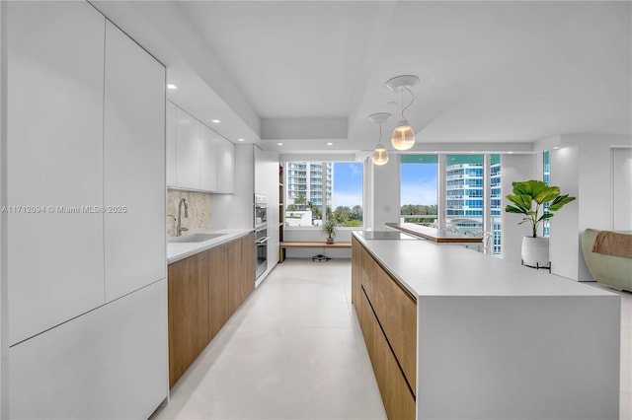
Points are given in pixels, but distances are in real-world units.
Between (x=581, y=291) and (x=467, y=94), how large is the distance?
239 cm

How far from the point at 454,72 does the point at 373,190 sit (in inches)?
140

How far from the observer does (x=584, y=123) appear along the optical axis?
13.9 feet

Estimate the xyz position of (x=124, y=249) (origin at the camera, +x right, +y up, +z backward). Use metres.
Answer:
(-1.00, -0.21, -1.48)

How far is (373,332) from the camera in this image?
203 centimetres

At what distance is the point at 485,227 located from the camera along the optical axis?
6109mm

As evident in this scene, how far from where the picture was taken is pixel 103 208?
1353 mm

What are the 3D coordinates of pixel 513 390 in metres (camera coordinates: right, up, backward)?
(0.72, -0.66, -1.03)

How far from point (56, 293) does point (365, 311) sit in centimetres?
203

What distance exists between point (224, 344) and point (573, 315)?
8.10 ft

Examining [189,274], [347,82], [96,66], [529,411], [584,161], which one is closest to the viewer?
[529,411]

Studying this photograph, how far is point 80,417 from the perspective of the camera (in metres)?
1.22

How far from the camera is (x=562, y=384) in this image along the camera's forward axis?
3.35 ft

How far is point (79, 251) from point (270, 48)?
206cm

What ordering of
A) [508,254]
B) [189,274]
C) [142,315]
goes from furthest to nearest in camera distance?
1. [508,254]
2. [189,274]
3. [142,315]

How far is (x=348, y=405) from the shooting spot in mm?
1782

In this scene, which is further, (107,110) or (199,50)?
(199,50)

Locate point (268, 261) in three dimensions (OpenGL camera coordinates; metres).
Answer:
(-0.83, -0.90, -4.92)

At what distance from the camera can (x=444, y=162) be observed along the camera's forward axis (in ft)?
20.1

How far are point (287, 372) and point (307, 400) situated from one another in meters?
0.34

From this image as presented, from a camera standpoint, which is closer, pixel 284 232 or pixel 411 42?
pixel 411 42

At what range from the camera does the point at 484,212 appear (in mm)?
6109

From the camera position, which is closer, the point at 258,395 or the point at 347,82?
the point at 258,395
